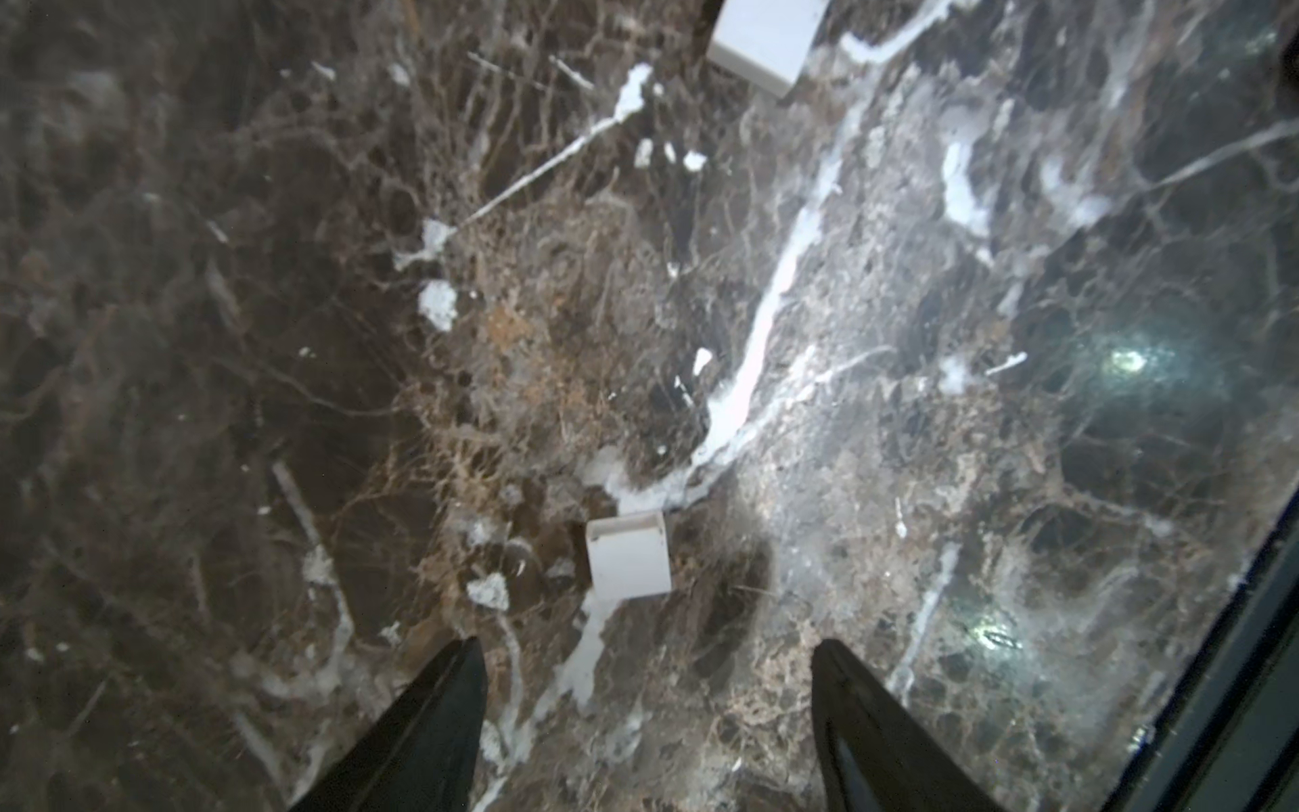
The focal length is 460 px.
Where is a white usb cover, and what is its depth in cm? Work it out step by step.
Position in the image: (629, 539)
Edges: (623, 516), (634, 597)
Size in the image = √((634 - 623)² + (597 - 516)²) = 82 px
Actual size ≈ 1.9 cm
Depth = focal length · actual size / size in the image = 460 · 1.9 / 82 = 10.7 cm
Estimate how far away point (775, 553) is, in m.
0.113
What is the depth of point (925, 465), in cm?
11.1
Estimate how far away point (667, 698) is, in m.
0.118
